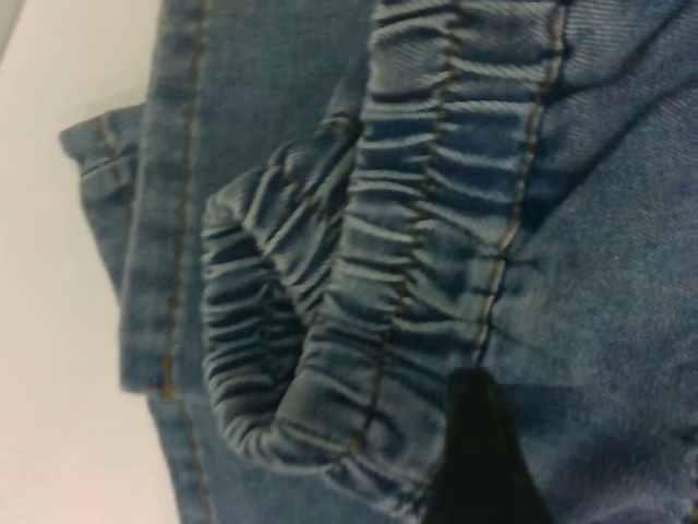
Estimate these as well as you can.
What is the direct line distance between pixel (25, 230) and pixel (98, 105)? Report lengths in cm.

6

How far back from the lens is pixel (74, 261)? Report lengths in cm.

29

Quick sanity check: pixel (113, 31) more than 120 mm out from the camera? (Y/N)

Y

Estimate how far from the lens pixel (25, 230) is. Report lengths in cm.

29

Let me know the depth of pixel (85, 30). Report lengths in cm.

27

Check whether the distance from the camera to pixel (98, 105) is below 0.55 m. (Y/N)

Y

